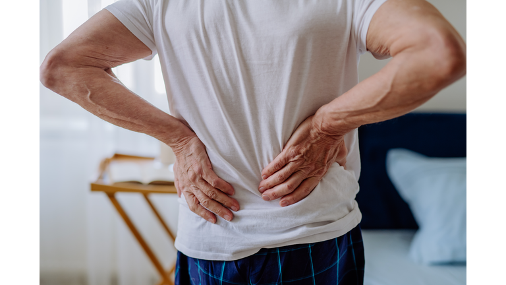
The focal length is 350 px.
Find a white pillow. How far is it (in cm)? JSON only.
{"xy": [433, 202], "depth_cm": 130.3}
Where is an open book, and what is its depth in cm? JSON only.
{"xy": [141, 173], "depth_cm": 133.1}
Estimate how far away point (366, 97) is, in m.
0.57
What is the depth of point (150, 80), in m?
1.62
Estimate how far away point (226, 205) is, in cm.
70.0
